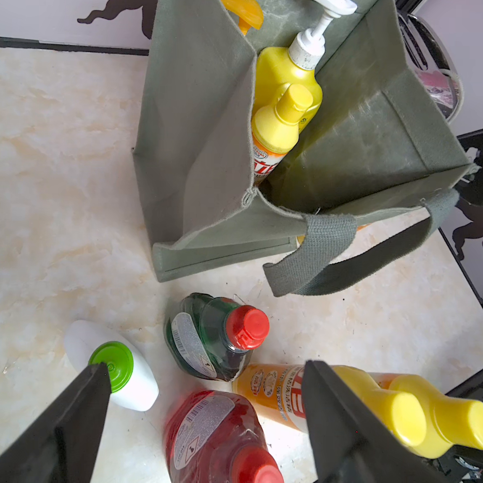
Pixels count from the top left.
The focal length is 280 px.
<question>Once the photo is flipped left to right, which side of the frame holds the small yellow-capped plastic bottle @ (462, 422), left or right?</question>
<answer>Left</answer>
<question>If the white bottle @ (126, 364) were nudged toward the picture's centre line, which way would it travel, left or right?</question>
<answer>Right</answer>
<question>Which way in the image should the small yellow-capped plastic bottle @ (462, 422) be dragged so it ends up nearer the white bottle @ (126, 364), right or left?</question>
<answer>Left</answer>
